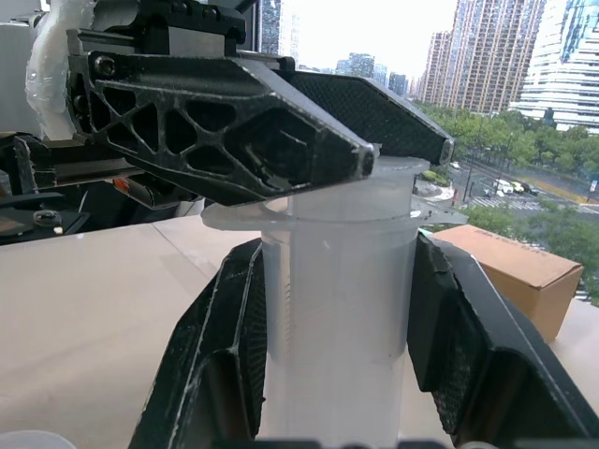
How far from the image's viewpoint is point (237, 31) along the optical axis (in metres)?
0.12

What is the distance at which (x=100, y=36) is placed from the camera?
0.316 ft

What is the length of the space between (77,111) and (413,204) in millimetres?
93

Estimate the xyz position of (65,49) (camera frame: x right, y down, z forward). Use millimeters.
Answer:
(-64, -49, 100)

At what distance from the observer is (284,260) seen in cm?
8.1

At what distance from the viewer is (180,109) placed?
0.07 m

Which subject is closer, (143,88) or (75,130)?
(143,88)

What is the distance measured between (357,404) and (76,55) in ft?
0.38

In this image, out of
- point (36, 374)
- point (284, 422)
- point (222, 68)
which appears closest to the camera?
point (222, 68)

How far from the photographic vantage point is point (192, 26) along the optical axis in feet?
0.34

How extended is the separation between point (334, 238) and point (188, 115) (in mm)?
37

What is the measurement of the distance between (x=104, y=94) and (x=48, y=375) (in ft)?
0.96

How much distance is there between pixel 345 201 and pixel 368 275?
0.70 inches

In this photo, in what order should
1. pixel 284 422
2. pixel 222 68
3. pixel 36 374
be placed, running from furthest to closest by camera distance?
pixel 36 374 > pixel 284 422 > pixel 222 68

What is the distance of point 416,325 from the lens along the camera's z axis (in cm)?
8.2

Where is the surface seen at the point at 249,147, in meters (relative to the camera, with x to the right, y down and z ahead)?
(-0.008, -0.014, 0.065)

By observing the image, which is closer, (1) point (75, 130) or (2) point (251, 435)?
(2) point (251, 435)

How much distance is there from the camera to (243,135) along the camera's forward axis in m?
0.07

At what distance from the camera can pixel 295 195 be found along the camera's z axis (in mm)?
74

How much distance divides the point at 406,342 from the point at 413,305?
0.01m

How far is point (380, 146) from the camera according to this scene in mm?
85

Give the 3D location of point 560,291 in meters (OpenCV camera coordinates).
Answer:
(0.223, 0.056, 0.304)
